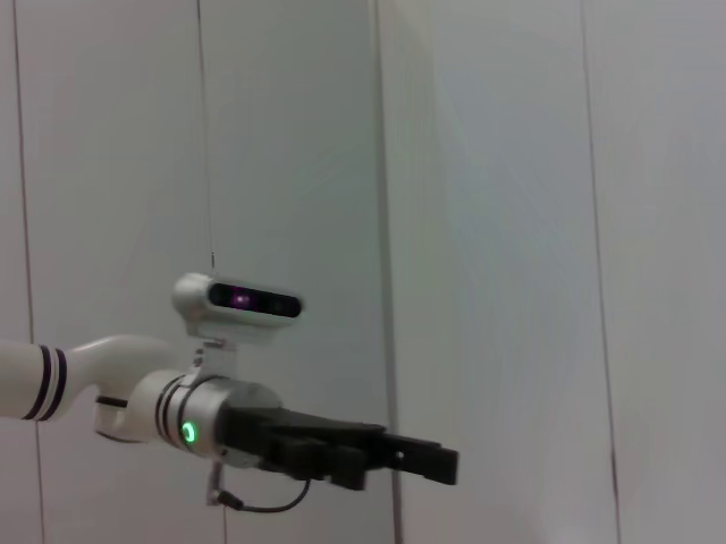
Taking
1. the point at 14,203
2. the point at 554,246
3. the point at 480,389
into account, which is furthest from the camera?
the point at 14,203

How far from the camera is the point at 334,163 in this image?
139.4 cm

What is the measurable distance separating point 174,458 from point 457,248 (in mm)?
831

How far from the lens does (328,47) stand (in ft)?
4.517

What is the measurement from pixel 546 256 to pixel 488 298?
0.160 metres

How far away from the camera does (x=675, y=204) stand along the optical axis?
59.8cm

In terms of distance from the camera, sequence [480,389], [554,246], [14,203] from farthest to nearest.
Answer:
[14,203]
[480,389]
[554,246]

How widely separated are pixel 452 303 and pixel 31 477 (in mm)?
1004

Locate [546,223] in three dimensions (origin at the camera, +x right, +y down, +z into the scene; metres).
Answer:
(0.202, -0.059, 0.791)

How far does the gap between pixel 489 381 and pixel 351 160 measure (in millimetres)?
616

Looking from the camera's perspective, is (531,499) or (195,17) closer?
(531,499)

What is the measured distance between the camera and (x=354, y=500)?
150.5 centimetres

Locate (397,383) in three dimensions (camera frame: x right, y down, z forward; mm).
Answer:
(55, 223, 1407)

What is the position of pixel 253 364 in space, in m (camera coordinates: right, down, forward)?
(-0.242, 0.184, 1.416)

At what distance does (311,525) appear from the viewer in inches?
59.25

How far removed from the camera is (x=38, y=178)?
134.2 centimetres

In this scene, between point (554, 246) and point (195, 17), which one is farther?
point (195, 17)

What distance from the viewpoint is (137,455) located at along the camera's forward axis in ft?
4.809

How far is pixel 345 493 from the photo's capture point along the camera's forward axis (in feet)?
4.929

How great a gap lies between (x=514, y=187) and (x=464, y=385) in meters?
0.337

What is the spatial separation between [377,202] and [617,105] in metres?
0.780

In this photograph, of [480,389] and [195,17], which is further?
[195,17]

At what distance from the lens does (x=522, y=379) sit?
86.9 centimetres
